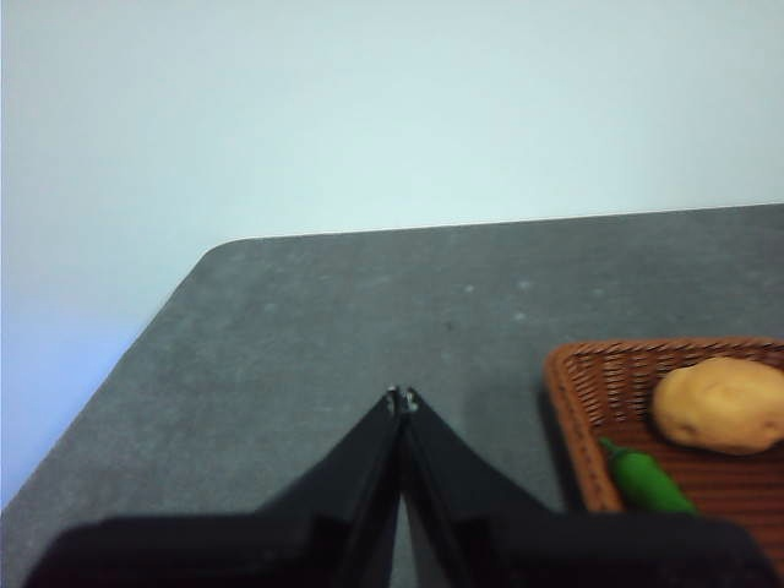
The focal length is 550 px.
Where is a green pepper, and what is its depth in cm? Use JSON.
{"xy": [649, 482], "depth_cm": 33.9}
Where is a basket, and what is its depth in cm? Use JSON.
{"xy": [576, 406], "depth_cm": 37.4}
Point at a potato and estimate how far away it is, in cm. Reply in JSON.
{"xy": [722, 406], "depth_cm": 36.4}
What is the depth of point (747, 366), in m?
0.381
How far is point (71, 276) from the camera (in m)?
0.833
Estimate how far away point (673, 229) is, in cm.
75.0
